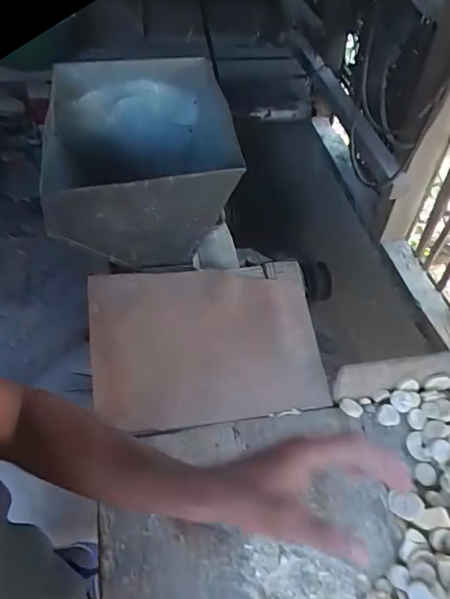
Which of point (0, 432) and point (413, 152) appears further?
point (413, 152)

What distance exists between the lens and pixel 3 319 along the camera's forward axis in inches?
71.52

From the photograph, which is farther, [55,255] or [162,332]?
[55,255]

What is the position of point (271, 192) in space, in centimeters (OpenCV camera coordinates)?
(16.2, -37.4, 164.1)

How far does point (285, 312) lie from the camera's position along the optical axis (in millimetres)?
645

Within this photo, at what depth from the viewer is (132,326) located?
0.636 meters

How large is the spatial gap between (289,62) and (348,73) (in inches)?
19.89

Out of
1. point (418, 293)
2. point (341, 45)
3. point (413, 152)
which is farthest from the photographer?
point (341, 45)

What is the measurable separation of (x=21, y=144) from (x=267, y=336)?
2.029m

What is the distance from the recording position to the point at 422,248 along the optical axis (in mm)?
1358

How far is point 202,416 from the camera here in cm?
61.4

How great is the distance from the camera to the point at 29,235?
79.87 inches

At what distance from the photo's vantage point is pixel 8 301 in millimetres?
1846

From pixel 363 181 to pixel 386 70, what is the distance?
0.318m

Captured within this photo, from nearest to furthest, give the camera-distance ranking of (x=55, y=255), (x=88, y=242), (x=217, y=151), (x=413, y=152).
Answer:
(x=88, y=242) → (x=217, y=151) → (x=413, y=152) → (x=55, y=255)

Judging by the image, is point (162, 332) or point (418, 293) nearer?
point (162, 332)

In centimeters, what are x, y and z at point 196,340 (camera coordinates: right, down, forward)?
(-3.9, 5.7, 64.7)

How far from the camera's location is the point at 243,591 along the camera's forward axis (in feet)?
1.609

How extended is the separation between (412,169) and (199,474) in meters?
1.060

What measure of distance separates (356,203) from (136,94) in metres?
1.009

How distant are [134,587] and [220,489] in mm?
215

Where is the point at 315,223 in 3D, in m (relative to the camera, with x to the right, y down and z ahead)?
(0.314, -0.266, 1.629)

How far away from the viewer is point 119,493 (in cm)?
40.6
